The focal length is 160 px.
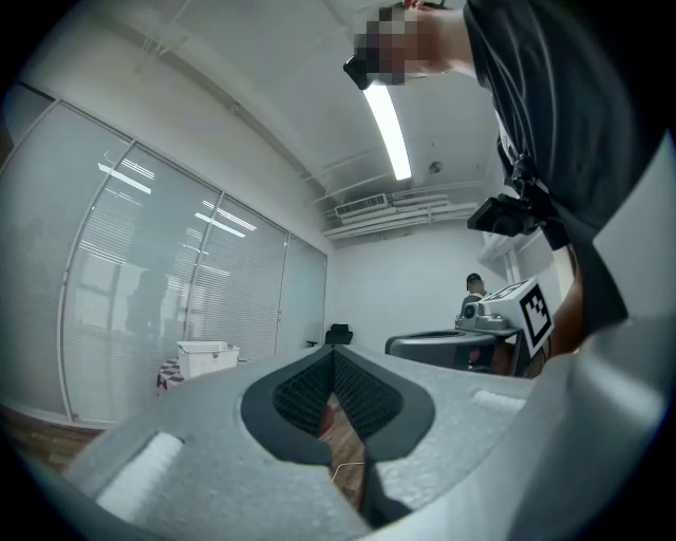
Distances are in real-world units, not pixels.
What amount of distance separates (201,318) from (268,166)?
7.224 ft

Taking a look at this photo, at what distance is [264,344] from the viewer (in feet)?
5.796

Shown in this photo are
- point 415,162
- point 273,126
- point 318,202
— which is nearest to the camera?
point 273,126

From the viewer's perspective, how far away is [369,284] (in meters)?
2.964

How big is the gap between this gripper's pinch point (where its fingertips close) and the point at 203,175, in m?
2.073

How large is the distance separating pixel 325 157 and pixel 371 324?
2.918m

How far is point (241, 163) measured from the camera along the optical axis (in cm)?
165.4

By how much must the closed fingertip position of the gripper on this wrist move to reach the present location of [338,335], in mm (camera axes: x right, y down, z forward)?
(29, 1155, 2666)

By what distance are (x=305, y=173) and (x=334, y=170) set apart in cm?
54.5

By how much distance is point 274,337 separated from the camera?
1911 mm

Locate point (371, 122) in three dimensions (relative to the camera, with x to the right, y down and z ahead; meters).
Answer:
(0.455, -1.932, 1.625)

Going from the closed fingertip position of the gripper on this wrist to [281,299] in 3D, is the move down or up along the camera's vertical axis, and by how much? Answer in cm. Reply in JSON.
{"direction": "down", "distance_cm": 36.5}

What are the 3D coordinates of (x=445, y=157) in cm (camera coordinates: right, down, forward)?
(167.2, -171.6, 187.8)

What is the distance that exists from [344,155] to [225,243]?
2.102 meters

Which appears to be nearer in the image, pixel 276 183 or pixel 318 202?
pixel 276 183

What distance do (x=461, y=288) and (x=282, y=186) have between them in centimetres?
336.3

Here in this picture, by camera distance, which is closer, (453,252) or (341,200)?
(453,252)

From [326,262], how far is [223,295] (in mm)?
2076

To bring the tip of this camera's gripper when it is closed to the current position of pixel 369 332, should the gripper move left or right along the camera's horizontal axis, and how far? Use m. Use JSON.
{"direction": "right", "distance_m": 0.576}

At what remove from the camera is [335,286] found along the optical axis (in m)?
3.227

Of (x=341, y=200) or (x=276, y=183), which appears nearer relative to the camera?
(x=276, y=183)

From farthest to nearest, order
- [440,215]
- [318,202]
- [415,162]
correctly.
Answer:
[318,202], [440,215], [415,162]

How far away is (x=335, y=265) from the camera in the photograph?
3377 mm

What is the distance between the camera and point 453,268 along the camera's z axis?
238.8 cm

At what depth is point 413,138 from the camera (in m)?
1.709

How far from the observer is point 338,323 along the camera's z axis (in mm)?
2970

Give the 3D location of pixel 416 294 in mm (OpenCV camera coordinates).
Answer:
(1380, 432, 2560)
